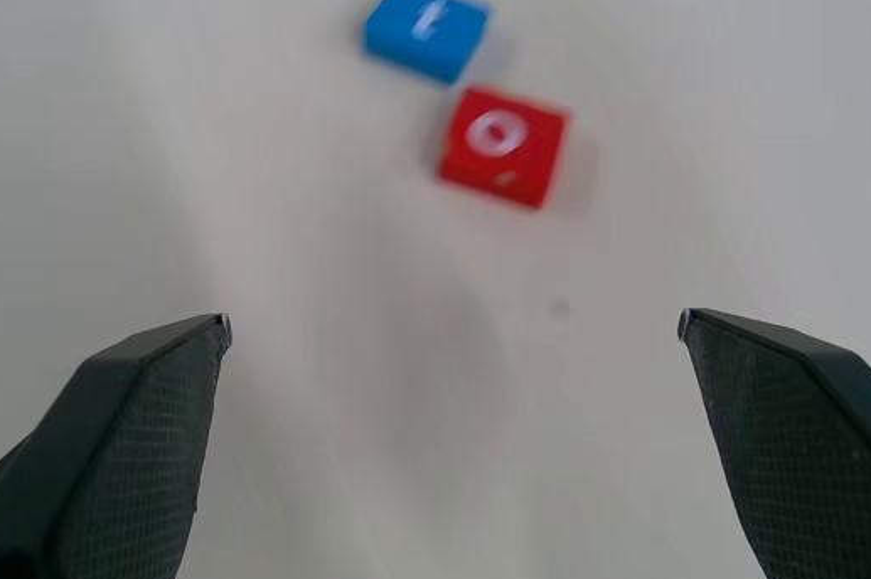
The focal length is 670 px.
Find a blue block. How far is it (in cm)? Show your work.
Location: (425, 27)
Edges: (376, 9), (476, 47)
Apparent size = √((476 - 376)² + (47 - 9)²) = 107 px
Physical size ≈ 3.3 cm
Distance = focal length × physical size / apparent size = 670 × 3.3 / 107 = 20.7 cm
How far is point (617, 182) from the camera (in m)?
0.200
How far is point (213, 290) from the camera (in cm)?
17.0
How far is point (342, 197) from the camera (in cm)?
19.1
